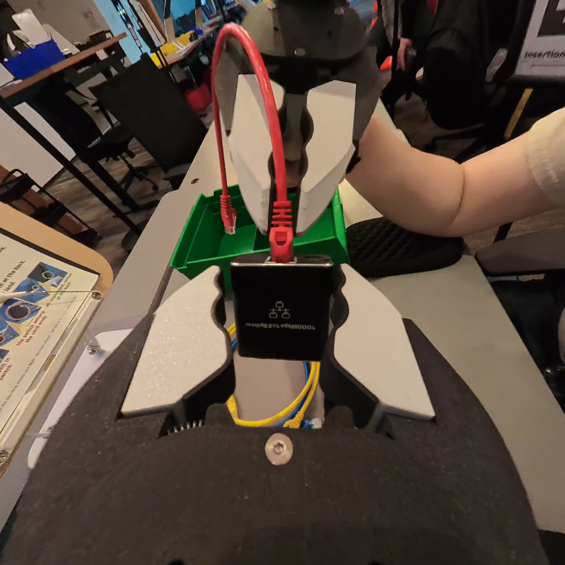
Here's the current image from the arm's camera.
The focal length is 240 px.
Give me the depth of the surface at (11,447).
about 24.0 cm
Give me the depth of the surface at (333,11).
about 14.1 cm
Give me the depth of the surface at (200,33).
about 402.5 cm
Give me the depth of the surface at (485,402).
about 26.0 cm
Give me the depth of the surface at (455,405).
about 6.2 cm
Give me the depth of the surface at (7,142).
about 362.5 cm
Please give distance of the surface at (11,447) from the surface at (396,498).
about 37.7 cm
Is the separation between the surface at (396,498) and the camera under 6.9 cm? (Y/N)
Y
